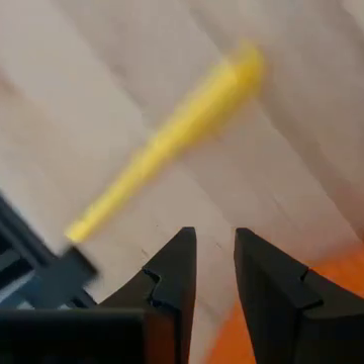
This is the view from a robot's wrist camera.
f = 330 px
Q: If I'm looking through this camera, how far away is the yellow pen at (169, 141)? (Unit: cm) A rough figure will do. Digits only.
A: 15
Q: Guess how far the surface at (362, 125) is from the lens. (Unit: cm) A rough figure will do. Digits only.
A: 13
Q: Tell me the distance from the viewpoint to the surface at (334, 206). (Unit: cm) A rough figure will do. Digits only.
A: 14
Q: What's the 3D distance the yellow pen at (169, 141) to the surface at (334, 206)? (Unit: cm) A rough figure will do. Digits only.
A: 8
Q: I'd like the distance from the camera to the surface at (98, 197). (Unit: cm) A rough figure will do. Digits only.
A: 18
